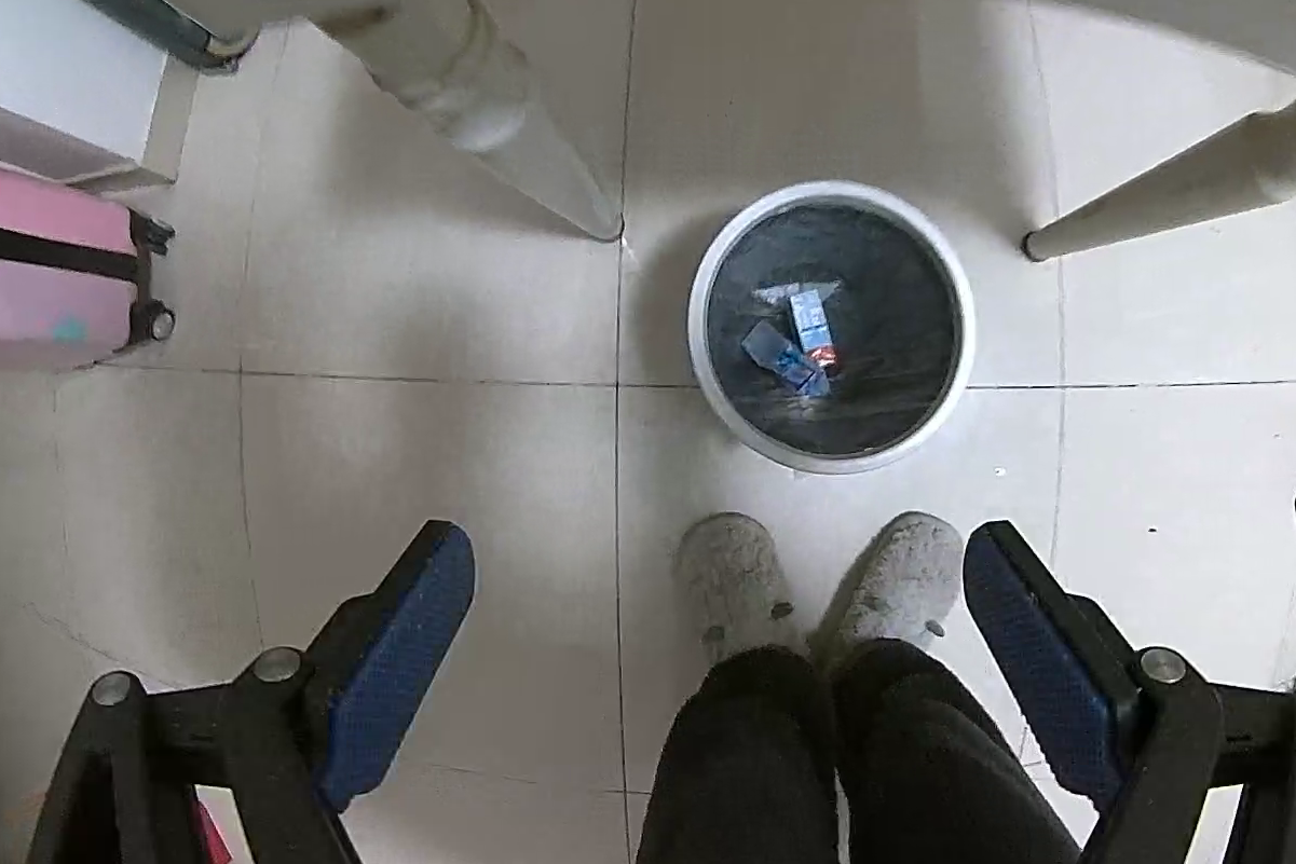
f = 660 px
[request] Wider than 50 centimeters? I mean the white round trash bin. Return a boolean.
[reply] False
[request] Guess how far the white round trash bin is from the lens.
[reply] Approximately 75.0 centimeters
